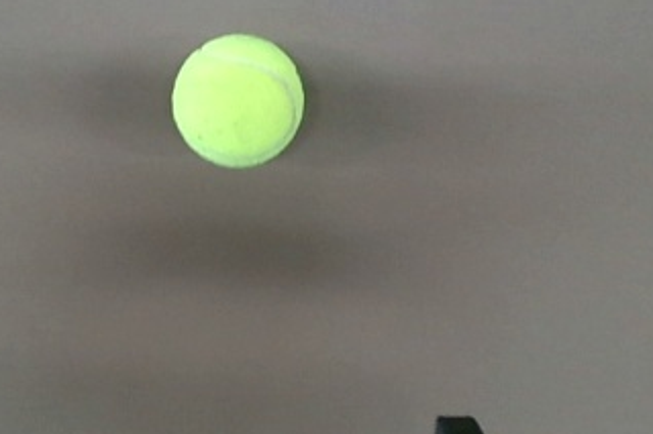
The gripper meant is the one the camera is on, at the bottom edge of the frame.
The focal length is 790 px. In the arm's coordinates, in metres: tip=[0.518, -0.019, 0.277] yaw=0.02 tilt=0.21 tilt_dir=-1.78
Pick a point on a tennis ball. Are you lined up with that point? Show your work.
Tennis ball: at (235, 100)
Spot straight below the gripper: (254, 127)
Gap right in the picture: about -0.009 m
Gap up in the picture: about 0.013 m
Picture right, in the arm's axes = (cos(yaw), sin(yaw)) = (cos(0.02), sin(0.02)) = (1.000, 0.020)
Picture up, in the arm's axes = (-sin(yaw), cos(yaw)) = (-0.020, 1.000)
Move = gap right * picture right + gap up * picture up = -0.009 * (1.000, 0.020) + 0.013 * (-0.020, 1.000) = (-0.009, 0.013) m
Goal = tip + move = (0.518, -0.019) + (-0.009, 0.013) = (0.509, -0.006) m
Distance to move = sqrt((-0.009)^2 + 0.013^2) = 0.016 m
Lined up (within 0.02 m)? 0.016 < 0.02, so yes
